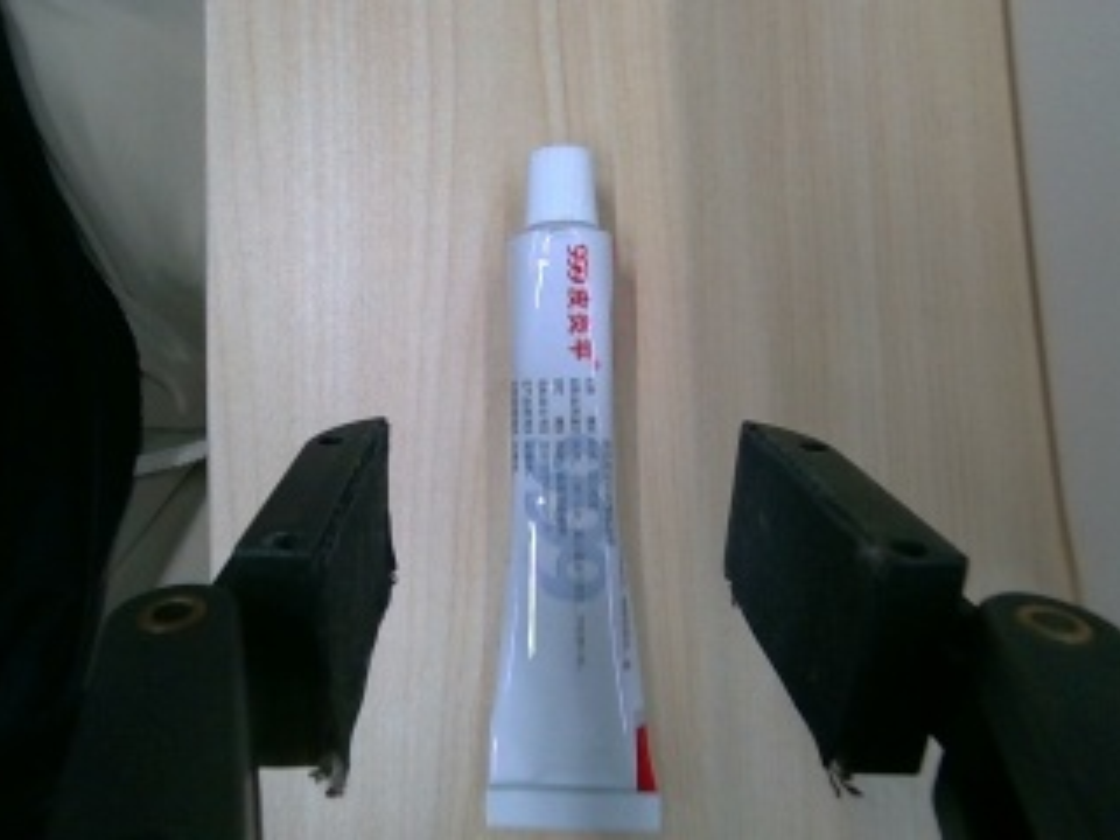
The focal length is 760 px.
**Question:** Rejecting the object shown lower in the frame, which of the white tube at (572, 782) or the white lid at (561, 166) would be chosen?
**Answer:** The white lid.

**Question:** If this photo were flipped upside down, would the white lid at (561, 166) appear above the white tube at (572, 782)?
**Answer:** No.

